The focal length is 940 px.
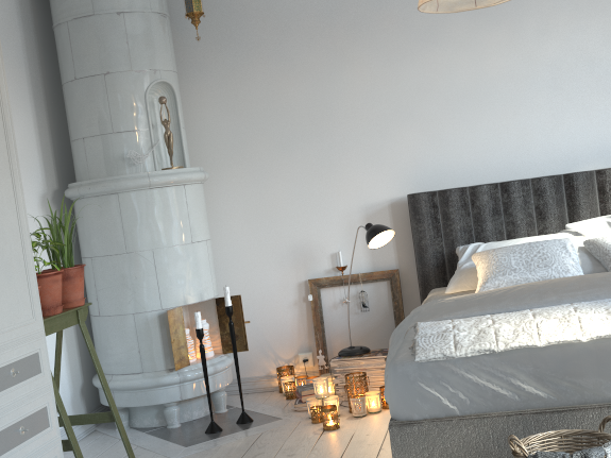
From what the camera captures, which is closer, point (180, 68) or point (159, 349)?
point (159, 349)

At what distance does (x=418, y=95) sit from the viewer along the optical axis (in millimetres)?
5296

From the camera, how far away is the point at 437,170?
530 cm

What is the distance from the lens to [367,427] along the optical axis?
174 inches

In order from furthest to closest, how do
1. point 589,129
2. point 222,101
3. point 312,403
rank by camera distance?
point 222,101 → point 589,129 → point 312,403

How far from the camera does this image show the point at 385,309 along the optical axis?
541cm

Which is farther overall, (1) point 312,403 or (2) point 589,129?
(2) point 589,129

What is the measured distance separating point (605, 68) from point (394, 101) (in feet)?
3.79

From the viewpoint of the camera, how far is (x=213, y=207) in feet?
18.3

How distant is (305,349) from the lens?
5.52 meters

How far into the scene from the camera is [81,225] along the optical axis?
5.02 m

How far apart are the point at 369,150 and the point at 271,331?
1.21 metres

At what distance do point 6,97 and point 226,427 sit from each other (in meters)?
2.20

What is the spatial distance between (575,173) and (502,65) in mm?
731

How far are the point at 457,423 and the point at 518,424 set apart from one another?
201 millimetres

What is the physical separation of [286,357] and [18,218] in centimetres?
258

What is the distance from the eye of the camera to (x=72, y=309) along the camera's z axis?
4030 millimetres

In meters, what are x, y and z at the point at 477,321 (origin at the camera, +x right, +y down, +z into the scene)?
(0.62, 0.33, 3.38)

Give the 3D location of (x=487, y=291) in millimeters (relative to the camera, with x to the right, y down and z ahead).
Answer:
(810, 280, 4179)

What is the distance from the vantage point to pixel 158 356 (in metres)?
4.90

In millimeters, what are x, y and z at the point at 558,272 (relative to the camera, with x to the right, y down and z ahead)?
(1175, 202, 4348)

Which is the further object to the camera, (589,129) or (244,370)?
(244,370)

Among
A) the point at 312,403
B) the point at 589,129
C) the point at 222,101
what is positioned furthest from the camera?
the point at 222,101
